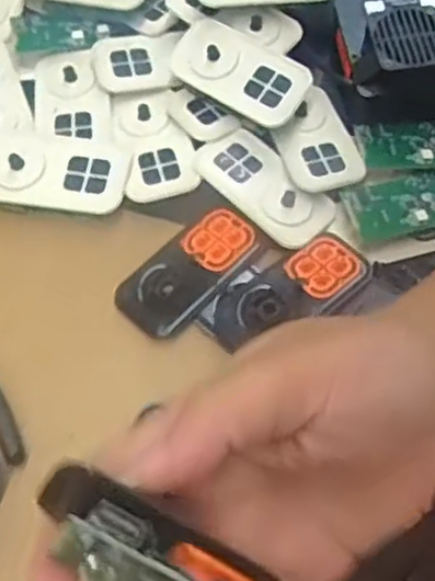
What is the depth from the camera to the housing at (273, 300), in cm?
36.0
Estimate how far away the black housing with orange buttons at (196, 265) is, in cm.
37.4
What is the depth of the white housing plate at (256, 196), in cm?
39.3
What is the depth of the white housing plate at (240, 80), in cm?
40.7
